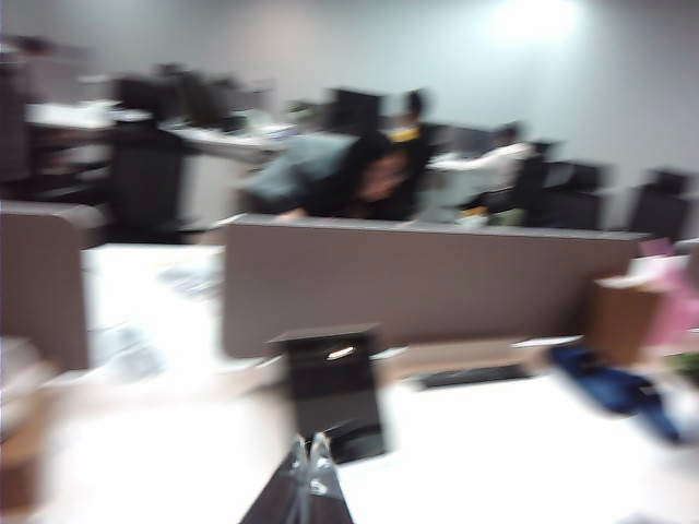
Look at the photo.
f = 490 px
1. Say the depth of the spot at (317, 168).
1.942 meters
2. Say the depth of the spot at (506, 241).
1.189 meters
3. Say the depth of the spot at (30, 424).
0.699 meters
